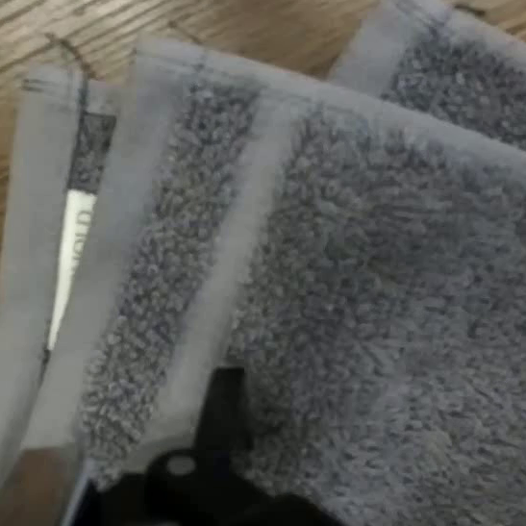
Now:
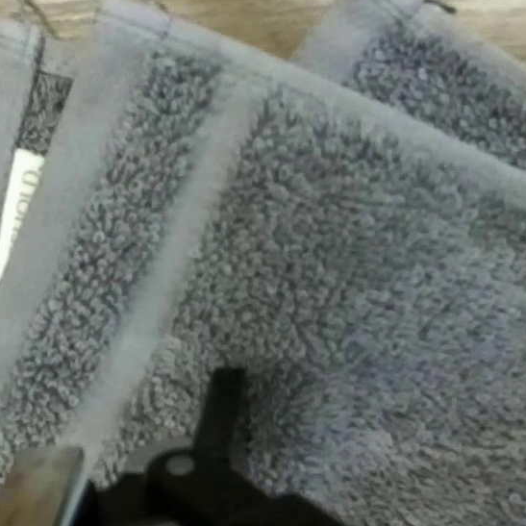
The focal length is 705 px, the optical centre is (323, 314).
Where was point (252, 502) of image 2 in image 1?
on the gripper
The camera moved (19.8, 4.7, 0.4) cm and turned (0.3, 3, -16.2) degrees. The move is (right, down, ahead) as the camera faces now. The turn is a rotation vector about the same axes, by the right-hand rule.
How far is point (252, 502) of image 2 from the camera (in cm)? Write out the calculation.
Match in image 1: it moves with the camera, so can't triangulate
Estimated depth ≈ 10.0 cm
